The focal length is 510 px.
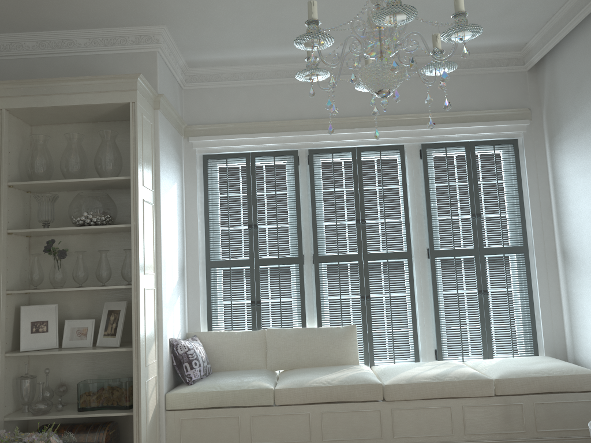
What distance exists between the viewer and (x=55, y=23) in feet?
12.4

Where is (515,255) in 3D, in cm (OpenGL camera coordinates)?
(192, -30, -448)

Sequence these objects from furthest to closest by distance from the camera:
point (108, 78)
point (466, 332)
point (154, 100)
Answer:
point (466, 332)
point (154, 100)
point (108, 78)

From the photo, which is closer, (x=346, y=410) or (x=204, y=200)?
(x=346, y=410)

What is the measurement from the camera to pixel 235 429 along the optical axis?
12.0 ft

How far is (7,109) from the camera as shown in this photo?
11.5 ft

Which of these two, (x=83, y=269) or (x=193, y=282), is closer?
(x=83, y=269)

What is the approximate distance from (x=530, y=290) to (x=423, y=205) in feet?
3.83

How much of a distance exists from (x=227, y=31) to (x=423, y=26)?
1.56 m

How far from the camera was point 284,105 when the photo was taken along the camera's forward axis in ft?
15.4

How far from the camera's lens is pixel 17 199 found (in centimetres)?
363

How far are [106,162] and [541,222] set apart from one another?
365cm

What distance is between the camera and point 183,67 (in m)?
4.57

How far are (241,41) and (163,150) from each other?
112 centimetres

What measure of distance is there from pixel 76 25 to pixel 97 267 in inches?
71.8

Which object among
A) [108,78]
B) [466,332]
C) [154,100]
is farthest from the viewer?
[466,332]

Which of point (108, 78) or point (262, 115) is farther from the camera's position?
point (262, 115)

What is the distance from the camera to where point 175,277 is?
4141mm

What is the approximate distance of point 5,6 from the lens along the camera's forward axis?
3.52m

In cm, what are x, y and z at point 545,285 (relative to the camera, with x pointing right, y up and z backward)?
(219, -56, -447)

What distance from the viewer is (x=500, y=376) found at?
367cm

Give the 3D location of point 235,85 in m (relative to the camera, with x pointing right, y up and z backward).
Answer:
(-0.56, 1.25, -4.72)

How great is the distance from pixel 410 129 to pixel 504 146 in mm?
880
